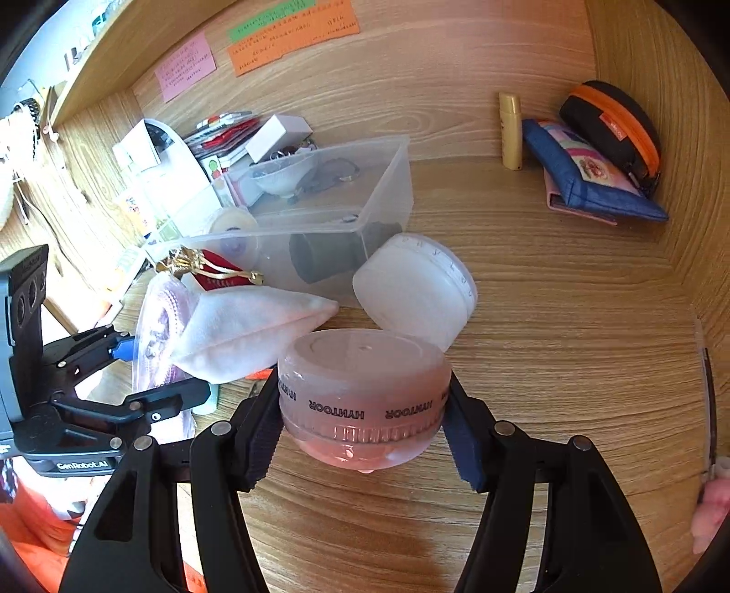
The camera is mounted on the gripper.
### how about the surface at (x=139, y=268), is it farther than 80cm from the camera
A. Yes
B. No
B. No

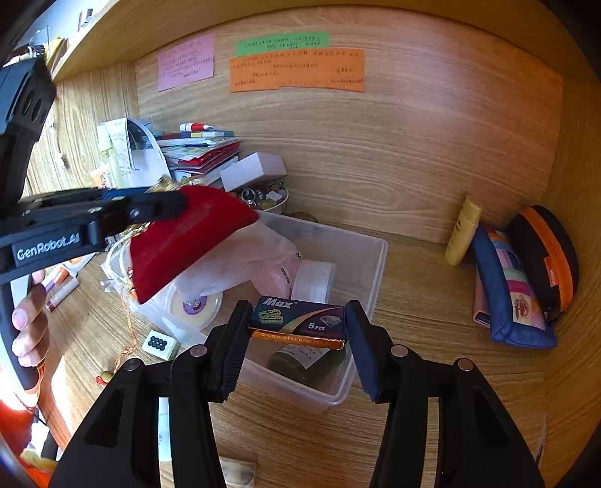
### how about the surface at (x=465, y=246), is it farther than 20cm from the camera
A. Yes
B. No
A. Yes

